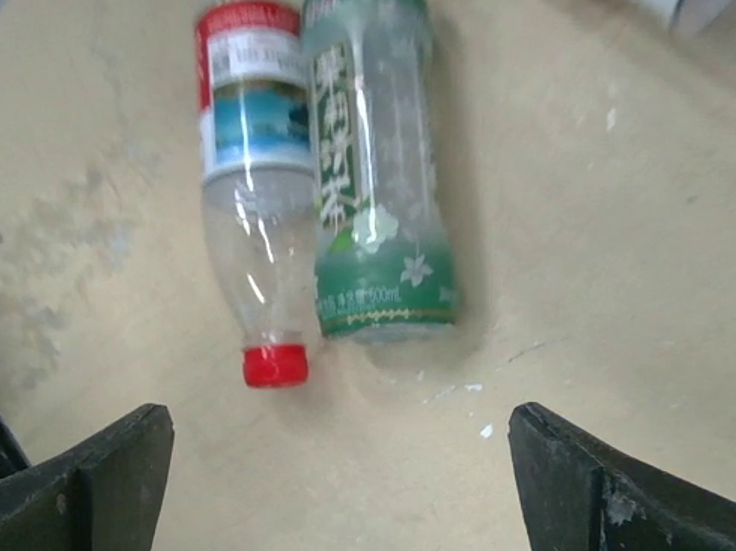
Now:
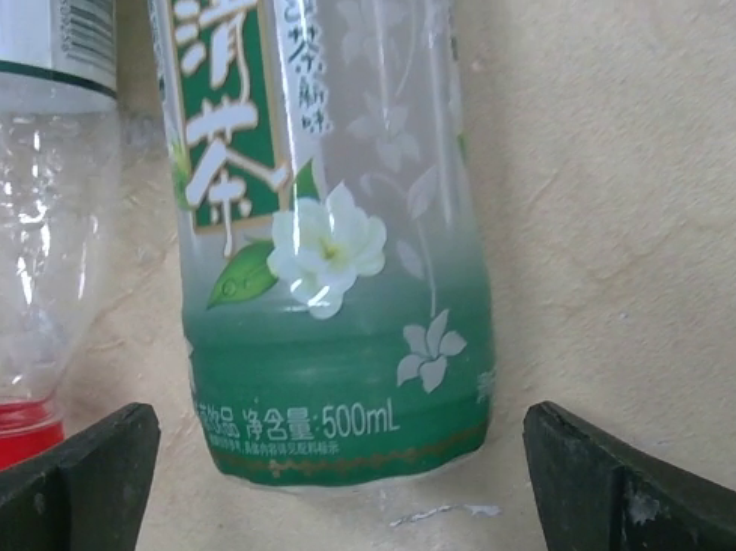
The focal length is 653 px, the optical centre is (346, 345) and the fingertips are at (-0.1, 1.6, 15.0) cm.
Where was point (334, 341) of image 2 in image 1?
[375, 263]
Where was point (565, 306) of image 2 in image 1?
[504, 276]
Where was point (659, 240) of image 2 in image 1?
[551, 236]
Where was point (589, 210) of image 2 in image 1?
[516, 225]
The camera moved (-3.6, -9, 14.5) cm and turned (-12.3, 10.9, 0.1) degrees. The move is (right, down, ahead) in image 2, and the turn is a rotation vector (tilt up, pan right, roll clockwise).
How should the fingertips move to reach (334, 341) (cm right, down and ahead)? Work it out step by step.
In image 1: (375, 263)
Lens distortion: small
With the camera's turn undone = (375, 263) rotated by (12.3, -10.9, -0.1) degrees = (248, 112)
Parallax in y = 112 - 341 = -229 px
Pixels from centre = 112 - 345 = -233 px
Depth = (focal length * move down - pixels from centre * move ahead) / parallax = (653 * (-9) - (-233) * 14.5) / (-229) = (-5877 - (-3378.5)) / (-229) = -2498.5 / (-229) = 10.9 cm
Right of the camera = (x - centre x) * depth / focal length = (334 - 346) * 10.9 / 653 = -0.2 cm
Down from the camera = (y - centre y) * depth / focal length = (341 - 345) * 10.9 / 653 = -0.1 cm
Offset = (right, down, depth) - fingertips = (-0.2, -0.1, 10.9) - (-0.1, 1.6, 15.0) = (-0.1, -1.7, -4.1) cm
Between the fingers? no
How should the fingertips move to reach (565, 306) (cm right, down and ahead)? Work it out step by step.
In image 1: (504, 276)
Lens distortion: small
With the camera's turn undone = (504, 276) rotated by (12.3, -10.9, -0.1) degrees = (380, 132)
Parallax in x = 380 - 565 = -185 px
Pixels from centre = 380 - 346 = 34 px
Depth = (focal length * move right - pixels from centre * move ahead) / parallax = (653 * (-3.6) - 34 * 14.5) / (-185) = (-2350.8 - 493) / (-185) = -2843.8 / (-185) = 15.4 cm
Right of the camera = (x - centre x) * depth / focal length = (565 - 346) * 15.4 / 653 = 5.2 cm
Down from the camera = (y - centre y) * depth / focal length = (306 - 345) * 15.4 / 653 = -0.9 cm
Offset = (right, down, depth) - fingertips = (5.2, -0.9, 15.4) - (-0.1, 1.6, 15.0) = (5.3, -2.5, 0.4) cm
Between the fingers? no
